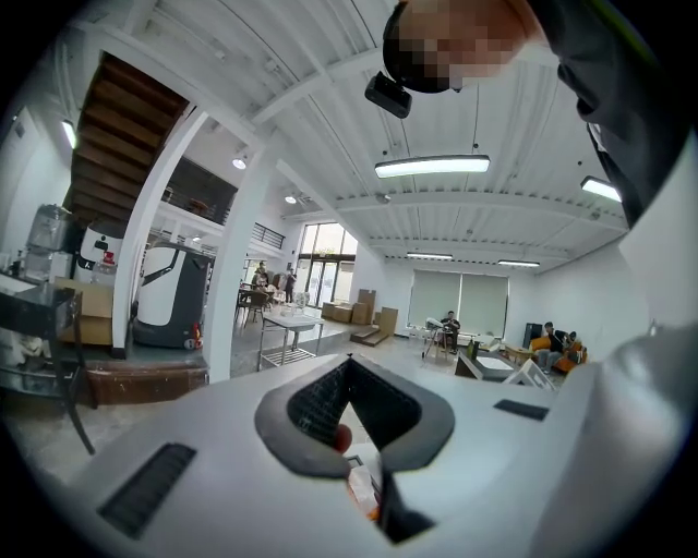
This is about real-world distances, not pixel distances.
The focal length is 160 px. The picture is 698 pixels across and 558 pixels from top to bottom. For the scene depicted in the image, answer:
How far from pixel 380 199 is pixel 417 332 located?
13.989 ft

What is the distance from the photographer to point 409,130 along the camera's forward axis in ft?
4.193

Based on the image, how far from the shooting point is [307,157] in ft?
6.167

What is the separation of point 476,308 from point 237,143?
29.460 feet

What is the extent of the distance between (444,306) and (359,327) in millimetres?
2714

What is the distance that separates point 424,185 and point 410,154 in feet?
2.025

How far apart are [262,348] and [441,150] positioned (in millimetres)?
3198

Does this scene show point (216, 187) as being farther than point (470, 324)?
Yes

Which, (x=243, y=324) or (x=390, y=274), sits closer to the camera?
(x=243, y=324)

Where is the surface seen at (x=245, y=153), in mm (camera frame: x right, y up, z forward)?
(-3474, 4178, 4257)

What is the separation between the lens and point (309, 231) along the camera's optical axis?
612.0cm

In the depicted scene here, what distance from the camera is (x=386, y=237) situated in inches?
164.37

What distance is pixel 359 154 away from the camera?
174.0cm

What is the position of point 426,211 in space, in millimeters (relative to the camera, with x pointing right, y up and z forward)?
(1412, 1155, 2684)

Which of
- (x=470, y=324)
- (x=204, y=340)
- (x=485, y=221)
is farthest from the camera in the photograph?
(x=470, y=324)

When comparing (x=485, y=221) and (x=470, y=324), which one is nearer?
(x=485, y=221)

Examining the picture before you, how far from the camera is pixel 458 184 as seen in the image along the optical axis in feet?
6.019

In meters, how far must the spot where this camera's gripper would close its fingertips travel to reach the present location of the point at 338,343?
3.820

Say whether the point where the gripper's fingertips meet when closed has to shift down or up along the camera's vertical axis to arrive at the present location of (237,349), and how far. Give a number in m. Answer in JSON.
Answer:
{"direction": "down", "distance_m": 0.844}

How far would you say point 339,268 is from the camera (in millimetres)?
5743

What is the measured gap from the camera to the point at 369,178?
214.5cm

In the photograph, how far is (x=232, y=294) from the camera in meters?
1.349

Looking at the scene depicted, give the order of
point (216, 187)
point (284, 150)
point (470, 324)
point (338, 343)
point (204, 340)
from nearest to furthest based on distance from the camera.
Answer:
point (204, 340) → point (284, 150) → point (338, 343) → point (470, 324) → point (216, 187)

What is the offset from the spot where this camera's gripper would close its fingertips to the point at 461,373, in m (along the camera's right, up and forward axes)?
(1.144, -0.939, 1.220)

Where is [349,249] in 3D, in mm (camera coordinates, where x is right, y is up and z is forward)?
(37, 914, 5497)

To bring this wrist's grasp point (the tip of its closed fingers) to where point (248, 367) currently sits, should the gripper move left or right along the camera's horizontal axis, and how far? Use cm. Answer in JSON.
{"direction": "left", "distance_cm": 122.9}

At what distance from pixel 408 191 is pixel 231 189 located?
7.129 meters
